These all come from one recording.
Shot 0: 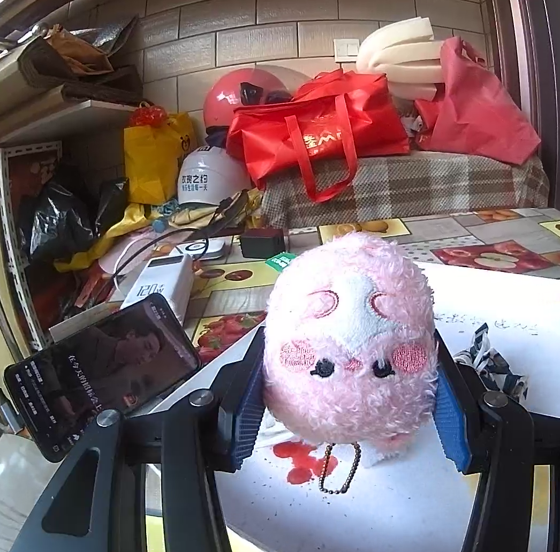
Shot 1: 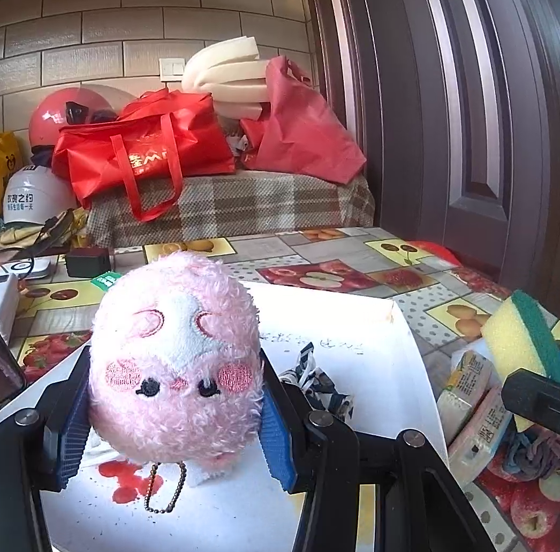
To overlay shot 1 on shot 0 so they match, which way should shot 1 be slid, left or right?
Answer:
right
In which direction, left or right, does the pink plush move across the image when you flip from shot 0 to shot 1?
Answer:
left
